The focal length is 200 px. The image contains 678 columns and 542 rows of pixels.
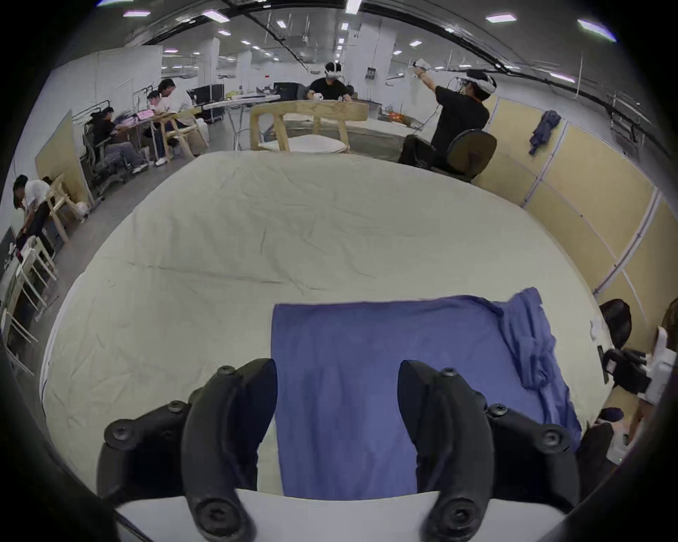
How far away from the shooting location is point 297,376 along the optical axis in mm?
211

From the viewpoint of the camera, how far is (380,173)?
0.659 m

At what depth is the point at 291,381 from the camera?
0.677 feet

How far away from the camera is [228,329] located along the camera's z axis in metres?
0.233

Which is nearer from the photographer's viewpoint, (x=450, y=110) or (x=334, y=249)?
(x=334, y=249)

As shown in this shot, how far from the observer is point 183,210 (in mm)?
383

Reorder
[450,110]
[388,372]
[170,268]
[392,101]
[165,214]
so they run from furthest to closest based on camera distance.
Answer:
[392,101]
[450,110]
[165,214]
[170,268]
[388,372]

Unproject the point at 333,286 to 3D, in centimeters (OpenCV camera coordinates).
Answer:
(-0.9, 2.2, 30.5)

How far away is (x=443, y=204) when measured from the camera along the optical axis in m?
0.579

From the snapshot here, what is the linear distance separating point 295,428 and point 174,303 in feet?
0.802

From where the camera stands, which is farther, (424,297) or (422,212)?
(422,212)

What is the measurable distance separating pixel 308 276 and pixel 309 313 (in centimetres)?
6.6

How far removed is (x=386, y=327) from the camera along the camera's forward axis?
269mm

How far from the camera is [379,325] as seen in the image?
0.883 ft

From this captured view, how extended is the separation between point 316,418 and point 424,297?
244 mm

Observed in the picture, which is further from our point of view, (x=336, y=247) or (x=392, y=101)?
(x=392, y=101)

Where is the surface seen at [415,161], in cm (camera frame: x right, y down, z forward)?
(64.7, -94.2, 146.7)

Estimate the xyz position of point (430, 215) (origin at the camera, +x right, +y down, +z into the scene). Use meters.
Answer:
(0.250, -0.155, 0.504)

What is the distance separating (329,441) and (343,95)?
3196 mm

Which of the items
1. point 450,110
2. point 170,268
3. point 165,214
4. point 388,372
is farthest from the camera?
point 450,110

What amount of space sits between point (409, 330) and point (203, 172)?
29.98 inches

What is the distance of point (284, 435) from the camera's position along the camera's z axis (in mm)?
164

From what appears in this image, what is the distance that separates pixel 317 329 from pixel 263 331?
7.1 centimetres
